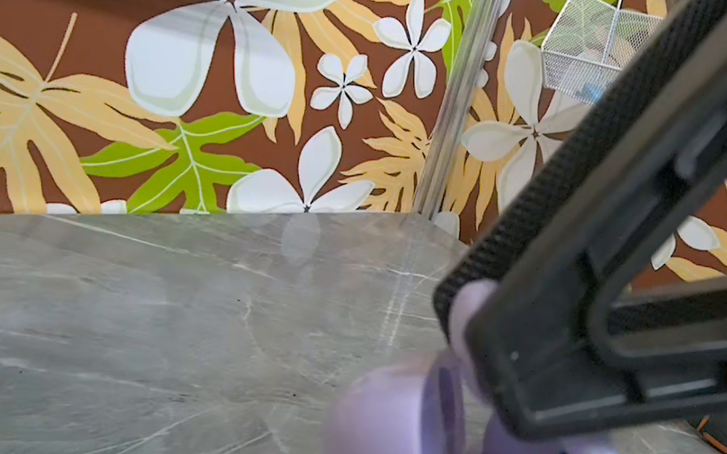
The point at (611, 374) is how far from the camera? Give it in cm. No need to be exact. 6 cm
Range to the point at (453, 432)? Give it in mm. 82 mm
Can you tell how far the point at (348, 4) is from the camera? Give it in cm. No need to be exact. 76 cm
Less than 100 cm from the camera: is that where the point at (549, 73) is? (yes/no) yes
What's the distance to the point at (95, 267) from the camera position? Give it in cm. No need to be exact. 55 cm
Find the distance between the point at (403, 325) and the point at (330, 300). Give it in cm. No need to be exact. 8 cm
